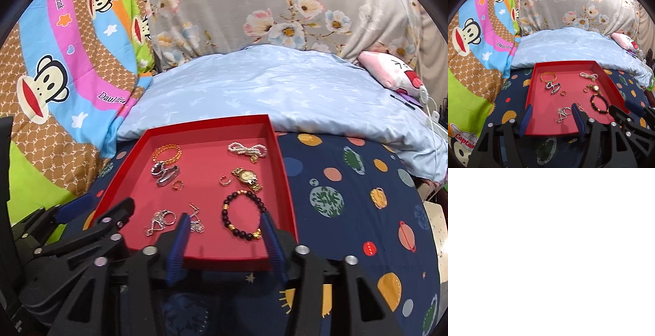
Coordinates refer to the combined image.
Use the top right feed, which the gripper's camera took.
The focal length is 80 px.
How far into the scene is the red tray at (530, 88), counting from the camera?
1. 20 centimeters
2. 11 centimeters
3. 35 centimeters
1
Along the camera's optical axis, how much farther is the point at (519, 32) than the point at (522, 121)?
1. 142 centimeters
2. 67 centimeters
2
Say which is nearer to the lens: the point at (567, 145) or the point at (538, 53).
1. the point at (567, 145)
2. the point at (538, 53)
1
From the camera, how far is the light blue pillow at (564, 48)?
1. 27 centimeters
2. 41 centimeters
2
